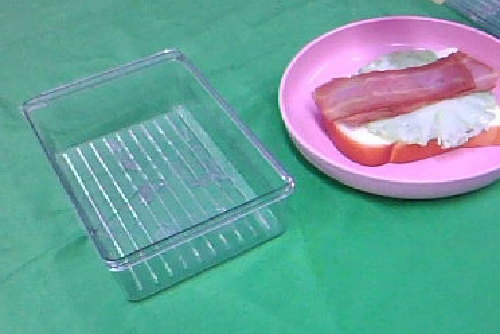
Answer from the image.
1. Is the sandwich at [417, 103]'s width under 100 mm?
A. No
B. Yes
A. No
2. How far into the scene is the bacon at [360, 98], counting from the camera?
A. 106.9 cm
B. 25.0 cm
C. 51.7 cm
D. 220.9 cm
C. 51.7 cm
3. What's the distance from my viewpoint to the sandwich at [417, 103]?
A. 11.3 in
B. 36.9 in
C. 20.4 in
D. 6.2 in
C. 20.4 in
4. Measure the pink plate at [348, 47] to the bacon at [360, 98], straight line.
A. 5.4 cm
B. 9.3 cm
B. 9.3 cm
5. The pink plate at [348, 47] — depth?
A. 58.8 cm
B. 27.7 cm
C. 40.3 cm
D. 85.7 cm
A. 58.8 cm
